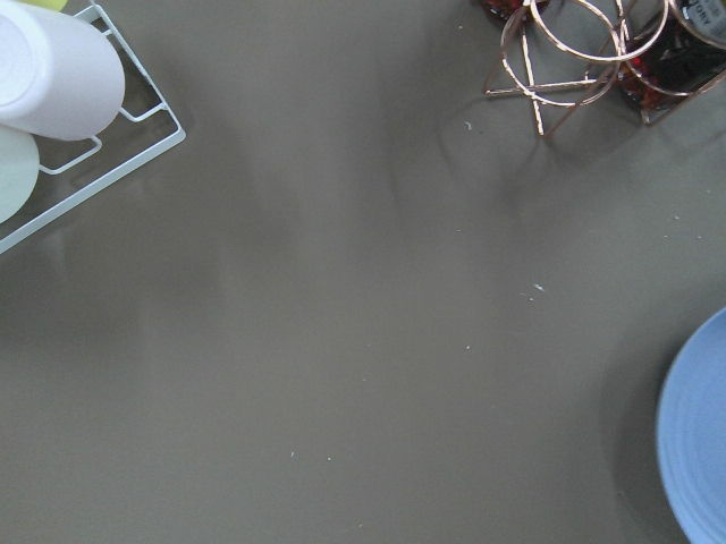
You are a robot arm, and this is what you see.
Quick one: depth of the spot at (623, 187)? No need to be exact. 42 centimeters
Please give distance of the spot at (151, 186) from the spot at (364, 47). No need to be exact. 21 centimeters
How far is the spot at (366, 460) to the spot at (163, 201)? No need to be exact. 25 centimeters
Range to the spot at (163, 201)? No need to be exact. 41 centimeters
